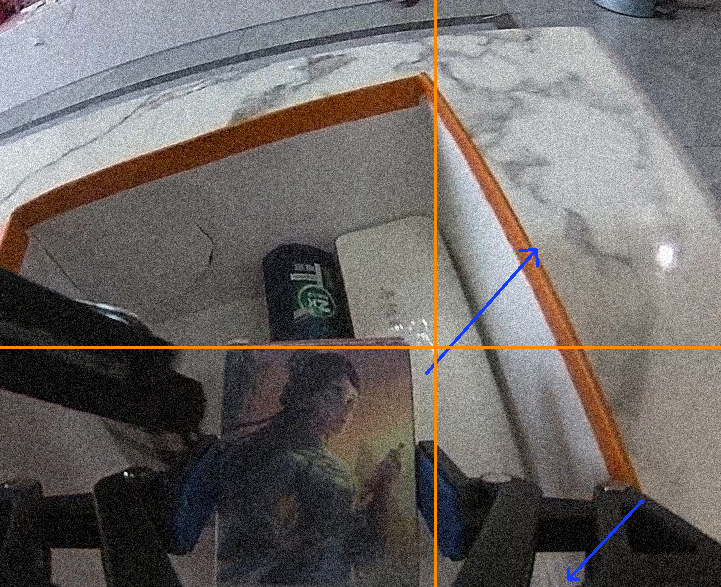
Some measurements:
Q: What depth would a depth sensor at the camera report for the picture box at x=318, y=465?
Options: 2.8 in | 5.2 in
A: 5.2 in
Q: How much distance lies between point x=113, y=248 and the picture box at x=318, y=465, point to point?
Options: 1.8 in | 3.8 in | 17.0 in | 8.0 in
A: 8.0 in
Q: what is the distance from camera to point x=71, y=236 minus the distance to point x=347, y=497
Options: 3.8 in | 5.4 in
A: 5.4 in
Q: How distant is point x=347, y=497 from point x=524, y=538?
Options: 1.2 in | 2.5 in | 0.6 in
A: 2.5 in
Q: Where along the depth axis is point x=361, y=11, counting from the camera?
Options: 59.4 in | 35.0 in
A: 59.4 in
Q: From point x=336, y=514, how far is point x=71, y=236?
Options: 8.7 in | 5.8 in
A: 8.7 in
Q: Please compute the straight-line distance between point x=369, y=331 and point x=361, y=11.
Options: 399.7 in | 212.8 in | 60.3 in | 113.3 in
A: 60.3 in
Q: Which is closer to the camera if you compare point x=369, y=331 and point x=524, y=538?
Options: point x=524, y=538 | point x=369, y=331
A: point x=524, y=538
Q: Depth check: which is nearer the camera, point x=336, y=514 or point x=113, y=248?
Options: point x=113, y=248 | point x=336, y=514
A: point x=336, y=514
